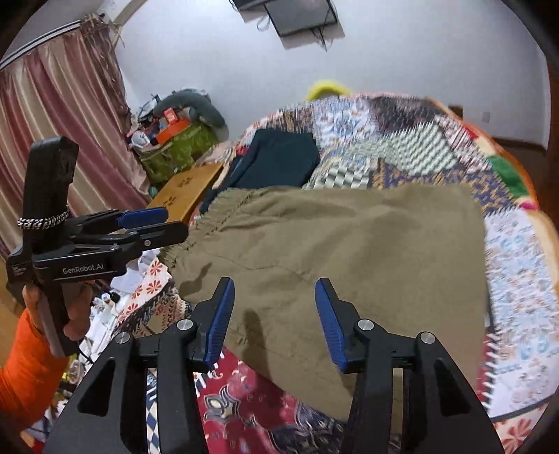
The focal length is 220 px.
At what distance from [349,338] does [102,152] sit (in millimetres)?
1940

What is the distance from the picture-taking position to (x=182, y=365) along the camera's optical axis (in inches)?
2.18

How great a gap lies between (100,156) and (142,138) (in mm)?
423

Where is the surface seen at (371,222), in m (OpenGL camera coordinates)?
(0.105, 0.010, -0.215)

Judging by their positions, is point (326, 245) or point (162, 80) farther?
point (162, 80)

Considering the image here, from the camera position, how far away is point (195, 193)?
73.6cm

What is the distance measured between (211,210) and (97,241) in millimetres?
183

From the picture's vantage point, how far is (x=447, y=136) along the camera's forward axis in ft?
1.16

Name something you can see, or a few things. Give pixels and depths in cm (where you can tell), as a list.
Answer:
- pants [349, 251]: 19.0 cm
- orange sleeve [24, 377]

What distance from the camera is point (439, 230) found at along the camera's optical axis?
0.680 feet

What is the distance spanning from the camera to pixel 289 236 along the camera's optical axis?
21.9 cm

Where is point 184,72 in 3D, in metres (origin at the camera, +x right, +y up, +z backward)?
(-0.725, 1.301, -1.299)

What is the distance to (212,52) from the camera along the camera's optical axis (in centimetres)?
114.6

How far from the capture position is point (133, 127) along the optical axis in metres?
1.49

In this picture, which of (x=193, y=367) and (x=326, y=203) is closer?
(x=193, y=367)

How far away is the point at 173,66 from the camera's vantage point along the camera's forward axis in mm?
1266

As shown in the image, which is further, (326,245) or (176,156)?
(176,156)

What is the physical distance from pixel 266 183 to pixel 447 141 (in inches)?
17.96
